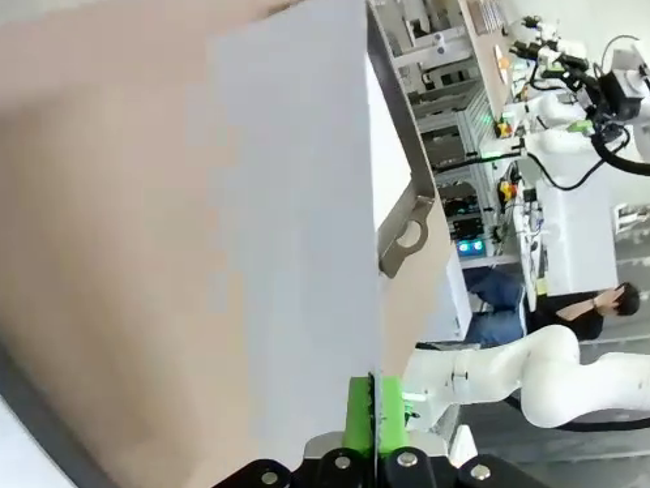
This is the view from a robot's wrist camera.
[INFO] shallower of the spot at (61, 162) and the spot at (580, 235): spot at (61, 162)
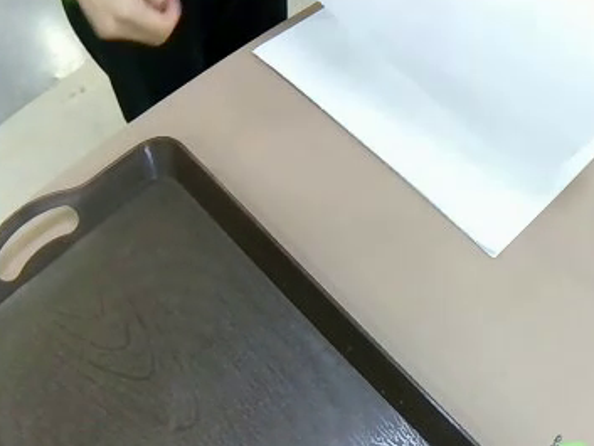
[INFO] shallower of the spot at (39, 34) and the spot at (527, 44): spot at (527, 44)
